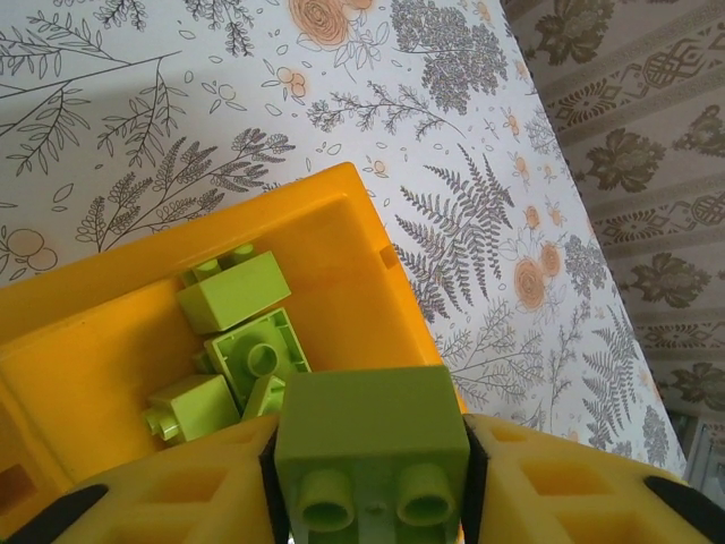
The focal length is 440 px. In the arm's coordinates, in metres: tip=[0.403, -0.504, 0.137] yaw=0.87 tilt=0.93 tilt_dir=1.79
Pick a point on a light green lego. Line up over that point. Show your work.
Light green lego: at (370, 452)
Where the gripper would land: (374, 434)
Gap right in the picture ≈ -0.015 m
Gap up in the picture ≈ -0.001 m
Picture right, in the arm's axes = (cos(yaw), sin(yaw)) = (cos(0.87), sin(0.87)) = (0.645, 0.764)
Picture up, in the arm's axes = (-sin(yaw), cos(yaw)) = (-0.764, 0.645)
Move = gap right × picture right + gap up × picture up = -0.015 × (0.645, 0.764) + (-0.001) × (-0.764, 0.645) = (-0.009, -0.012) m
Target = tip + move = (0.403, -0.504) + (-0.009, -0.012) = (0.394, -0.516) m
Distance to move = √((-0.009)² + (-0.012)²) = 0.015 m
Lined up before the move (within 0.02 m)? 0.015 < 0.02, so yes
